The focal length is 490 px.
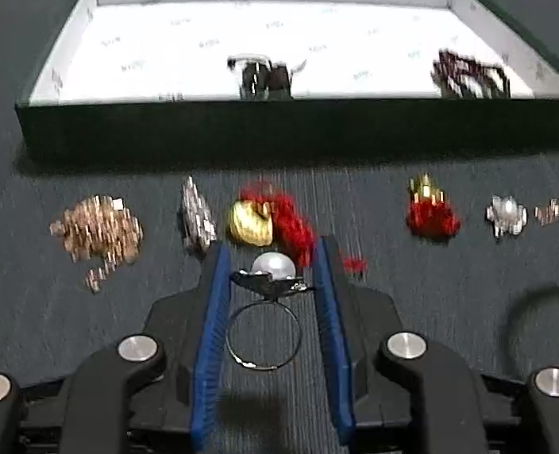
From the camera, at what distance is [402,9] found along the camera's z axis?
387mm

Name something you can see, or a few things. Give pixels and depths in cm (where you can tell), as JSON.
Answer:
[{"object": "silver brooch", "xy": [198, 225], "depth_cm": 19.4}, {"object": "green box", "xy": [307, 117], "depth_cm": 22.2}, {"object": "rose-gold chain", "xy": [101, 228]}, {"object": "pearl ring", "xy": [267, 300]}, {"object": "dark red bead bracelet", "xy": [474, 75]}]

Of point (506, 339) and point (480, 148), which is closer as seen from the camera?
point (506, 339)

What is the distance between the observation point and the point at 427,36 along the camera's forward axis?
0.352 m

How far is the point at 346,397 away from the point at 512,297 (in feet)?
0.470

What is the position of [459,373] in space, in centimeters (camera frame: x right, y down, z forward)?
(2.8, 2.4, 7.2)

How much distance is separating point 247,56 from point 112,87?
0.296 ft

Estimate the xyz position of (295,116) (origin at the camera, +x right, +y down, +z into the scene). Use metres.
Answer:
(0.008, -0.051, 0.220)

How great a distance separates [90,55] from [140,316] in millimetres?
204

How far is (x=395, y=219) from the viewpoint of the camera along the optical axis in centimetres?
21.6

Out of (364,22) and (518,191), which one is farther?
(364,22)

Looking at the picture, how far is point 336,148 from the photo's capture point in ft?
0.785

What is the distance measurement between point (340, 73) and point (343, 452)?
23.1 cm

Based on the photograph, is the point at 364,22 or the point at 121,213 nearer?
the point at 121,213

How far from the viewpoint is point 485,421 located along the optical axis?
0.068 meters

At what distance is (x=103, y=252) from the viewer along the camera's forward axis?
18.8 centimetres

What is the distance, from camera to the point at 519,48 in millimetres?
314

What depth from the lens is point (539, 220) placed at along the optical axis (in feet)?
0.723
